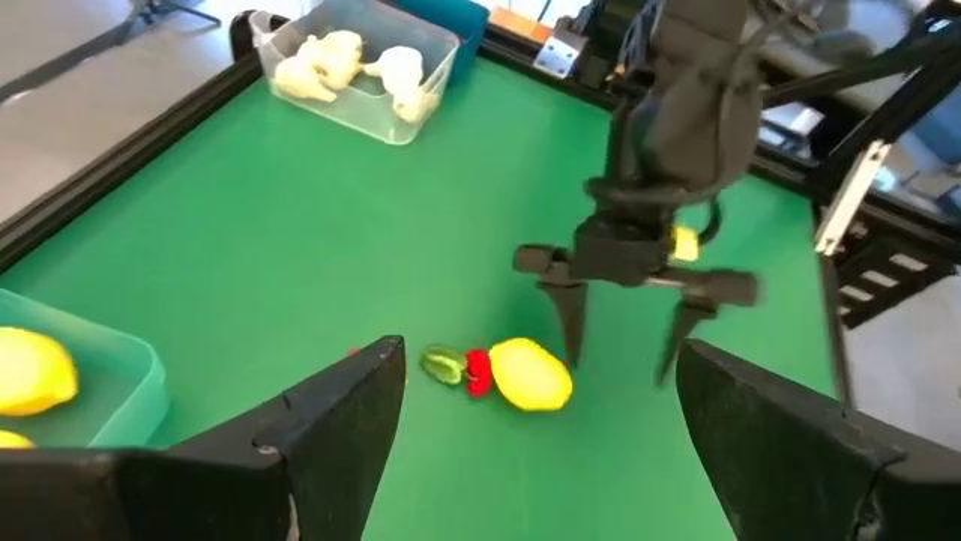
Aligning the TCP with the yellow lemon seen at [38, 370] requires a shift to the left.
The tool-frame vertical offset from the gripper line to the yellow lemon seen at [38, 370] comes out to 10.1cm down.
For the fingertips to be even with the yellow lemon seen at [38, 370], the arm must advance 16.2cm.
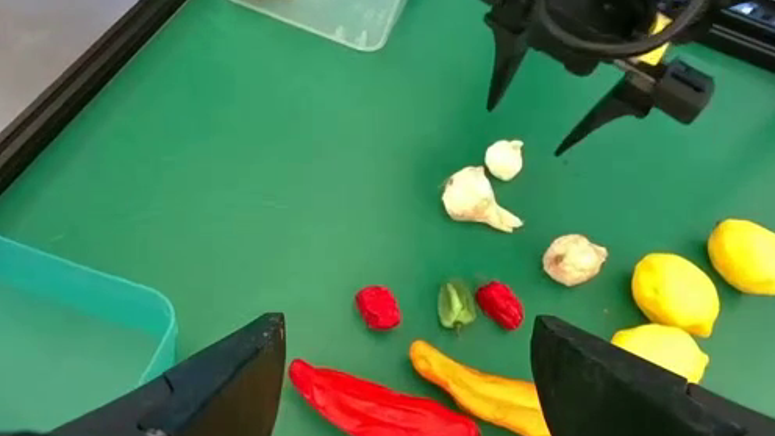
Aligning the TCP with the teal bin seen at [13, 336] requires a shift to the left.
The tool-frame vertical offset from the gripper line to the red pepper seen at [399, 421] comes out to 14.8cm down.
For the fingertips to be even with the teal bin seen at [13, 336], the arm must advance 17.6cm.
